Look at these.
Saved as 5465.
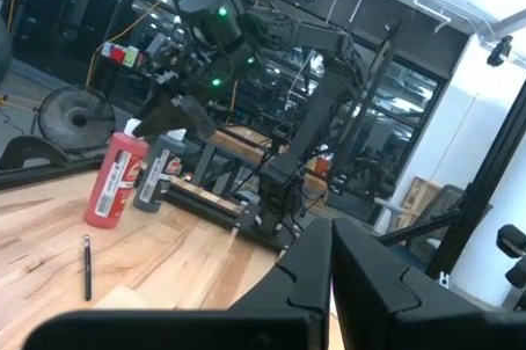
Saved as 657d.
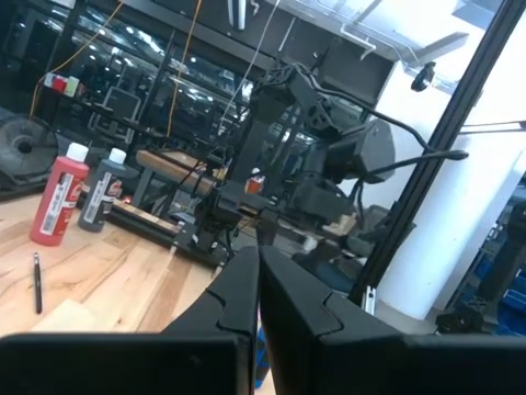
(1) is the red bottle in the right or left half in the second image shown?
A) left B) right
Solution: A) left
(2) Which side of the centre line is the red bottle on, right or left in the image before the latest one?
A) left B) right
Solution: A) left
